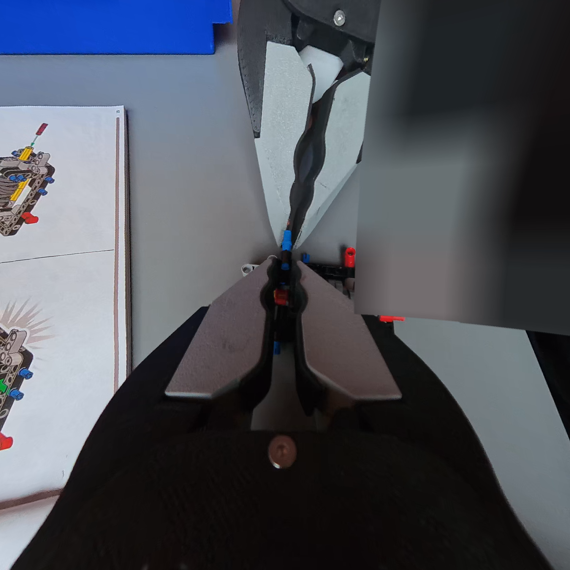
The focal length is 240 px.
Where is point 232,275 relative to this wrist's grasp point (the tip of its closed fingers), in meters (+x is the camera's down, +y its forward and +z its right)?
(0.009, 0.017, -0.037)

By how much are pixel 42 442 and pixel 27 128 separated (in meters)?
0.217

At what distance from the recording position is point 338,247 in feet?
0.617

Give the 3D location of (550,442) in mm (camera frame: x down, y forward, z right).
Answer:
(106, 161, 179)

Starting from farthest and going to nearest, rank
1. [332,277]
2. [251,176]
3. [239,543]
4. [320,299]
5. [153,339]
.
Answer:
1. [251,176]
2. [332,277]
3. [153,339]
4. [320,299]
5. [239,543]

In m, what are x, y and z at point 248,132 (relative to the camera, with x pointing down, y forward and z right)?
(-0.135, 0.213, -0.033)

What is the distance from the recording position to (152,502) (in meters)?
0.043

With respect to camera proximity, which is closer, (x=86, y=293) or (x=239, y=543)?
(x=239, y=543)

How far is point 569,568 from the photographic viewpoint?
14.0 centimetres

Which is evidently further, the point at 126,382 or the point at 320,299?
the point at 320,299

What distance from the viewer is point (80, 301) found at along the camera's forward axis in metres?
0.146

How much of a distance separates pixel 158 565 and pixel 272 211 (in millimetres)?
143

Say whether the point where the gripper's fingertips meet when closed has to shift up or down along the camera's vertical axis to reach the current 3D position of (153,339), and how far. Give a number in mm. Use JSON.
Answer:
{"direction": "down", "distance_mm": 49}

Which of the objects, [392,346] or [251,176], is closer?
[392,346]

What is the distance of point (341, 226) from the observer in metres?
0.195

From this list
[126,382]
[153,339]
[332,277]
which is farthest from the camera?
[332,277]

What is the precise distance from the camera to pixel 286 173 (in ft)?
0.447

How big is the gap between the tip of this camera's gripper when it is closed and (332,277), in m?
0.042

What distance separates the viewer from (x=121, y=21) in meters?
0.200

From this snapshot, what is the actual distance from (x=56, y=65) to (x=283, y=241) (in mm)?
265

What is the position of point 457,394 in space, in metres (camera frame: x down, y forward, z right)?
(0.075, 0.163, 0.118)

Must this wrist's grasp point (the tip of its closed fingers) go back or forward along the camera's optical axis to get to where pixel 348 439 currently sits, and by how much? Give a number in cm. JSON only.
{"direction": "back", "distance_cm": 10.1}

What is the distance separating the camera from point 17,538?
0.106 metres

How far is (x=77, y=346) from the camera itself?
0.455 feet

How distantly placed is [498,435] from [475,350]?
0.179ft

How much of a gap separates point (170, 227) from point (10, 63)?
20.8cm

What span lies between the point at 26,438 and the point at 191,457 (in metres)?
0.142
